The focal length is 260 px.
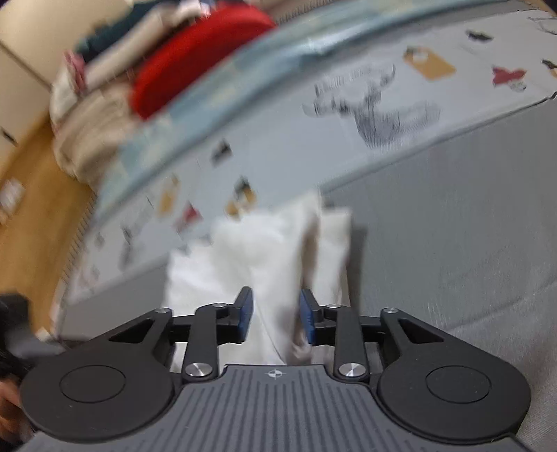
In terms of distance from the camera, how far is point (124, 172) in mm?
906

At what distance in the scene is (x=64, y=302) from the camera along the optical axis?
0.85 m

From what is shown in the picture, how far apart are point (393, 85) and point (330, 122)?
0.430 feet

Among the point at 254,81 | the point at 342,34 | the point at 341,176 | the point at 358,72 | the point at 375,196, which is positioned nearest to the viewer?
the point at 375,196

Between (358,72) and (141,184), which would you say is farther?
(141,184)

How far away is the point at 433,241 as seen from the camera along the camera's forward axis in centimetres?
21.5

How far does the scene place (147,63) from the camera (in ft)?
2.44

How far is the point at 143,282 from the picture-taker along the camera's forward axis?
0.48 m

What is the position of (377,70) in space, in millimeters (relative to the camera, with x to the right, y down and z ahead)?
(194, -306, 390)

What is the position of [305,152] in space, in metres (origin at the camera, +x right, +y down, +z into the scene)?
(0.048, -0.126, 0.389)

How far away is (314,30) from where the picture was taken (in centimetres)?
57.7

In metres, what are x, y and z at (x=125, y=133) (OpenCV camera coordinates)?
(-0.589, -0.402, 0.866)

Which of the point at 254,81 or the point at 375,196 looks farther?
the point at 254,81

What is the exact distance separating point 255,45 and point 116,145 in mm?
669

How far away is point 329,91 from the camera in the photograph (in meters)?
0.44

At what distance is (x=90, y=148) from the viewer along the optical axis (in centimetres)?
90.7

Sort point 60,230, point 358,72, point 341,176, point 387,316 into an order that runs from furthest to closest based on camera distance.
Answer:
point 60,230 → point 358,72 → point 341,176 → point 387,316

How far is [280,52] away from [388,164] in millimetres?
532

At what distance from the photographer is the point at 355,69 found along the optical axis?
1.401 ft

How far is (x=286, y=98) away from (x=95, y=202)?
119.5 cm

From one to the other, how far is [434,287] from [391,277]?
4.3cm

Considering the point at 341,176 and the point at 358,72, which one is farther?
the point at 358,72

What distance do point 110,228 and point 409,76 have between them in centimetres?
95.4
